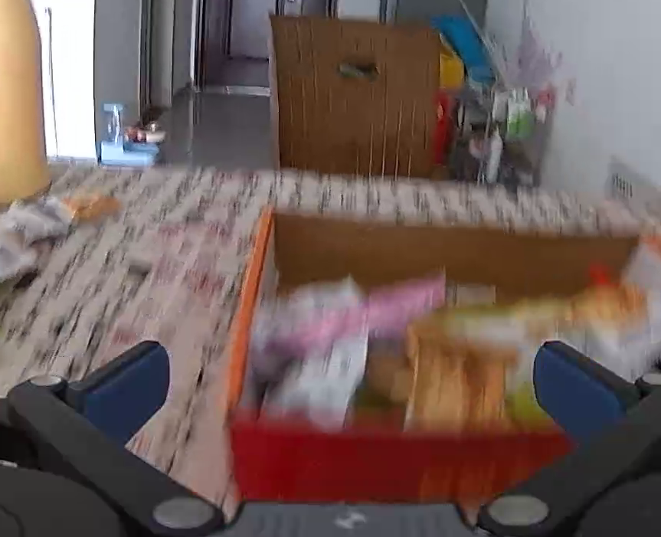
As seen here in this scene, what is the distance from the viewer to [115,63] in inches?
108.92

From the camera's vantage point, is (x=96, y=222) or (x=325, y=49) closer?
(x=96, y=222)

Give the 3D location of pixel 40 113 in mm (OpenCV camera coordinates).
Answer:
(-322, -163, 559)

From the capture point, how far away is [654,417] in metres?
0.08

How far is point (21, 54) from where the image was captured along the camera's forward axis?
50.0 centimetres

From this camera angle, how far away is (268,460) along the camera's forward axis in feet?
0.81

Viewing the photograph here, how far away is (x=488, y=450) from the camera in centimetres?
24.5

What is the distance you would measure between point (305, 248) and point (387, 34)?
88.9 centimetres

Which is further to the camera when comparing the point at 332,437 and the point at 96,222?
the point at 96,222

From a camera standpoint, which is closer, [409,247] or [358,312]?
[358,312]

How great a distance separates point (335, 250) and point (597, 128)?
1.53 m

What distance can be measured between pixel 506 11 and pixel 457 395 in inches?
104.57

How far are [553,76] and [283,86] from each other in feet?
4.33

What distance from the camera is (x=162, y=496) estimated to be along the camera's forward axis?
66 mm

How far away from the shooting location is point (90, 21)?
232.7 centimetres

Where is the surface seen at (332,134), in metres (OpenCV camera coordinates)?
(0.002, -0.280, 1.180)

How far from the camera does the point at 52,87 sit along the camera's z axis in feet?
8.08

